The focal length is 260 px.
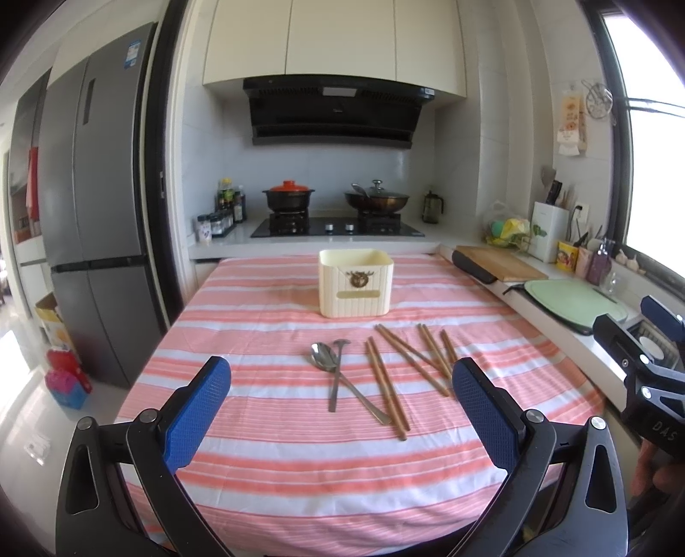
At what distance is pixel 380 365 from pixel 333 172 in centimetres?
124.7

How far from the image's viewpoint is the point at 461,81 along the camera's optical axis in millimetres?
929

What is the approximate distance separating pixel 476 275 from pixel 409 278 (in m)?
0.227

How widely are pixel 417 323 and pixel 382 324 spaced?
83 mm

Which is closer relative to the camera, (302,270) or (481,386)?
(481,386)

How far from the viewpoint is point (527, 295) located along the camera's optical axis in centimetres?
56.5

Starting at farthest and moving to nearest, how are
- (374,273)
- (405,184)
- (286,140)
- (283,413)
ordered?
(405,184) → (286,140) → (374,273) → (283,413)

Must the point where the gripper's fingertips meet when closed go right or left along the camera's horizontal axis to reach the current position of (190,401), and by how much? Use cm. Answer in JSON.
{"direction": "left", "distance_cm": 5.2}

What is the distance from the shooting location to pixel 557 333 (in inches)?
17.44

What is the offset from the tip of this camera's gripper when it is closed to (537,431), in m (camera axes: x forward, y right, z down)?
(-0.075, 0.062, 0.011)

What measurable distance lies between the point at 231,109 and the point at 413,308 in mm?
1435

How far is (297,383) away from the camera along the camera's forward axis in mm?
402

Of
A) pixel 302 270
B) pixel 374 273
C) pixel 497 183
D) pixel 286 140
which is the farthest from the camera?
pixel 286 140

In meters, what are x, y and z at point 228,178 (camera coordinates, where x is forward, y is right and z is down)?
(1.265, -0.602, -0.567)

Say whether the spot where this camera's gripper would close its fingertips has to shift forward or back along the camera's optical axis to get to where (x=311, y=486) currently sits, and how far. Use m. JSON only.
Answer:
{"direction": "forward", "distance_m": 0.103}

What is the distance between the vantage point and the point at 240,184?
136.5cm

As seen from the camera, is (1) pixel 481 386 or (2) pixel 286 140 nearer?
(1) pixel 481 386

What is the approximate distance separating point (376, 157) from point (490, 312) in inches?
45.12

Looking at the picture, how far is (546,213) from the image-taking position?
0.834m

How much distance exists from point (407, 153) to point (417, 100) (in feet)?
1.283

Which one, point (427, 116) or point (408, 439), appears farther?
point (427, 116)

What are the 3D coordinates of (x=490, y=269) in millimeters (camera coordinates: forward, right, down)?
(723, 465, -44)

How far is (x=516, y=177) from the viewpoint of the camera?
97.7 centimetres

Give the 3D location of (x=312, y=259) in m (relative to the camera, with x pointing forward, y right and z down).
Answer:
(0.963, -0.100, -0.090)

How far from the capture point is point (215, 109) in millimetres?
1044

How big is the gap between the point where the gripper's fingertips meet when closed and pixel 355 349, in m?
0.371

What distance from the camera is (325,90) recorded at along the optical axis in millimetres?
992
